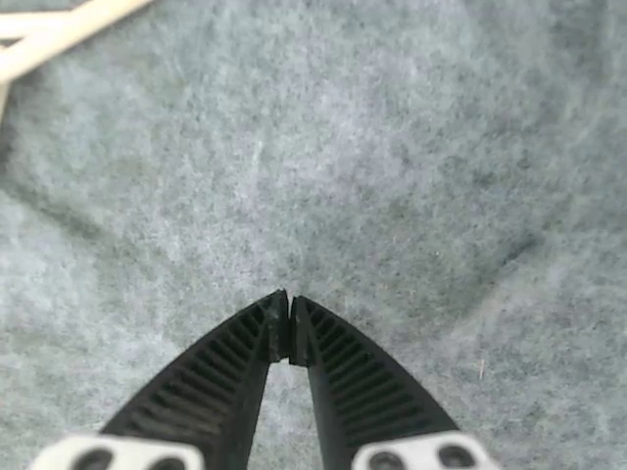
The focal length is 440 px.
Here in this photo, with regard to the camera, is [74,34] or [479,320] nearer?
[74,34]

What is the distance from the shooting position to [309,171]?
12.2 cm

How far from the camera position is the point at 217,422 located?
0.266ft

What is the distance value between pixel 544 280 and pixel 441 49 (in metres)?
0.072

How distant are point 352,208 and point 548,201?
0.180ft

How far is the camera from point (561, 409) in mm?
141

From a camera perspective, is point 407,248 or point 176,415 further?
point 407,248

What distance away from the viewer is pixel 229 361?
99 mm

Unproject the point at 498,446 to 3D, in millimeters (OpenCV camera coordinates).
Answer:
(57, 69, 144)

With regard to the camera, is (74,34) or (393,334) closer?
(74,34)

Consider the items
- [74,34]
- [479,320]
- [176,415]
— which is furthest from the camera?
[479,320]

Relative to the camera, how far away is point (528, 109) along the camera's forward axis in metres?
0.118

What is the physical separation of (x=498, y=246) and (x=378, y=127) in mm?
49

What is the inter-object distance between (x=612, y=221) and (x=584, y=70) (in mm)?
43

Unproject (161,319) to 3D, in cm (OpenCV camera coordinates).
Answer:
(-4.8, 2.5, 13.2)

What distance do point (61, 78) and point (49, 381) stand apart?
9.0 cm

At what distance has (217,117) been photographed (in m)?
0.118

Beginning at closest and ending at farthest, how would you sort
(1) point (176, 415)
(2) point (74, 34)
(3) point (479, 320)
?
(1) point (176, 415) → (2) point (74, 34) → (3) point (479, 320)

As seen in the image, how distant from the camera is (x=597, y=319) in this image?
0.133m

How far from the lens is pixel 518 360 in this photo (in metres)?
0.137

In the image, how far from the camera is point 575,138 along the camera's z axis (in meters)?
0.120

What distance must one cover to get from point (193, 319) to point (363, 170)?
0.219 feet

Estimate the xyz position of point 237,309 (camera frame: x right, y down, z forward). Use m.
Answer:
(-0.025, 0.022, 0.132)
